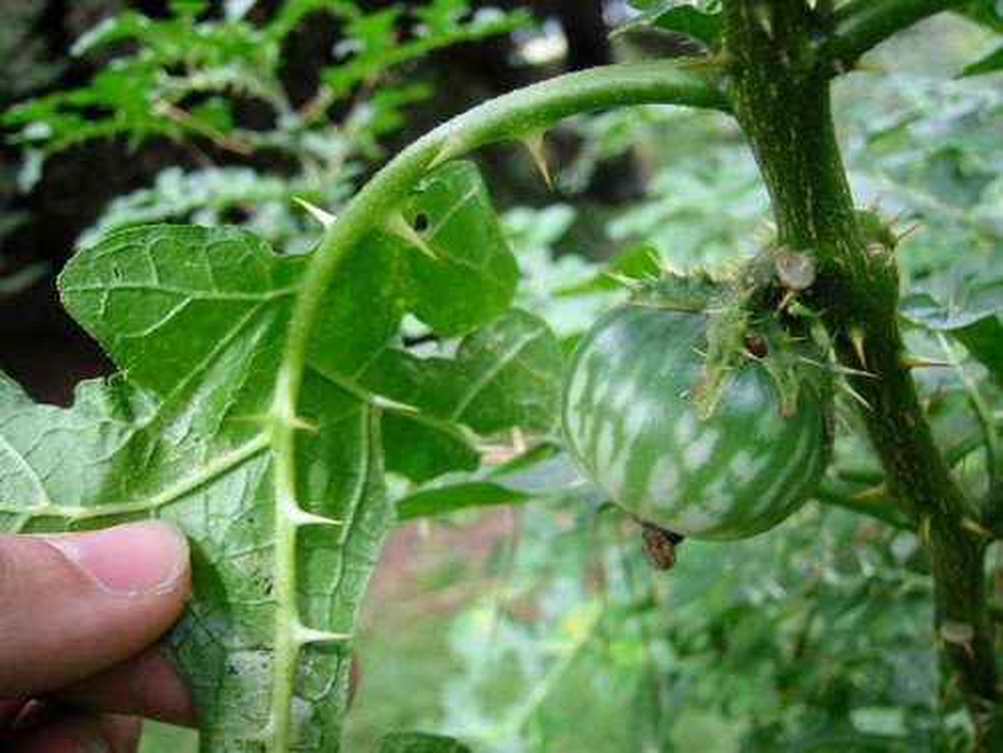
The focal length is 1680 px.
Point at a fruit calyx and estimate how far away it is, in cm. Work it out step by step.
Position in the image: (741, 326)
Edge pixels: (662, 276), (823, 380)
Apparent size = √((823 - 662)² + (380 - 276)²) = 192 px
Actual size ≈ 2.1 cm
Distance from the camera = focal length × actual size / apparent size = 1680 × 2.1 / 192 = 18.4 cm
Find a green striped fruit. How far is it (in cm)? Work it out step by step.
Position in the image: (679, 440)
Edge pixels: (568, 366), (815, 486)
Apparent size = √((815 - 568)² + (486 - 366)²) = 275 px
Actual size ≈ 3.0 cm
Distance from the camera = focal length × actual size / apparent size = 1680 × 3.0 / 275 = 18.3 cm
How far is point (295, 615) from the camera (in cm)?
19.6
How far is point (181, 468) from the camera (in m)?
0.204
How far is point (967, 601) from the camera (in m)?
0.207
